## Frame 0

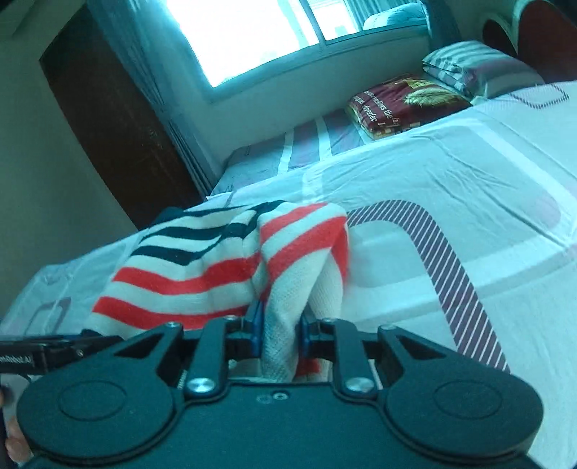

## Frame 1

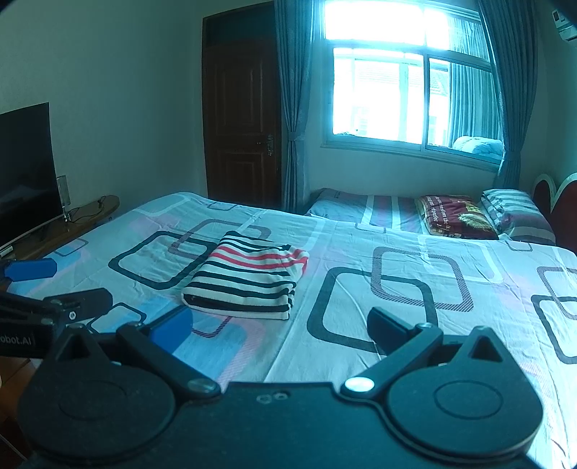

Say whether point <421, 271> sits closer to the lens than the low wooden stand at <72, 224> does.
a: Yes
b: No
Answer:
a: Yes
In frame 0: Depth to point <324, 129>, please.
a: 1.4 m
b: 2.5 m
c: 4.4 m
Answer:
a: 1.4 m
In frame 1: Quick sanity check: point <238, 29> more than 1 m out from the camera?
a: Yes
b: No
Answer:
a: Yes
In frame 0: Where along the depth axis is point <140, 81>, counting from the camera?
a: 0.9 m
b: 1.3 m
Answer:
b: 1.3 m
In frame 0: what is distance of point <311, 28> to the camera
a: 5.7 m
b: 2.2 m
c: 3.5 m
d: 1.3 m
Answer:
d: 1.3 m
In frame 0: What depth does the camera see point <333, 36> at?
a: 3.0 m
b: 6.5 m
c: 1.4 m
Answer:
c: 1.4 m
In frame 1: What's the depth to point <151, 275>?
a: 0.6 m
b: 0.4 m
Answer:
a: 0.6 m
